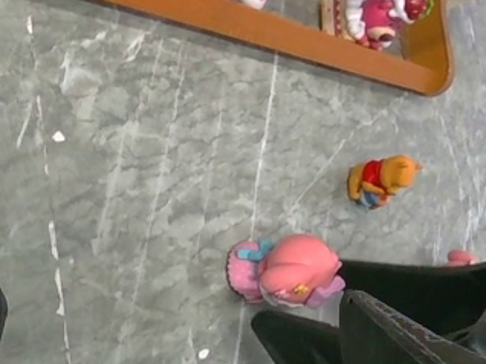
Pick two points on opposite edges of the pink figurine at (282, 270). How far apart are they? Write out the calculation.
Real span ≈ 6.4 cm
Edges: (226, 270), (336, 270)
Span in the image = 336 − 226 = 110 px
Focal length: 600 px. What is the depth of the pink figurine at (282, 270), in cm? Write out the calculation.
Depth = focal length × real span / span in the image = 600 × 6.4 / 110 = 34.9 cm
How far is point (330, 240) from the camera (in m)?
0.430
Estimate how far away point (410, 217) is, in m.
0.509
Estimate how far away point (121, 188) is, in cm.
31.6
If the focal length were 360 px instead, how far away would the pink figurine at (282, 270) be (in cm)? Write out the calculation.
Depth = focal length × real span / span in the image = 360 × 6.4 / 110 = 20.9 cm
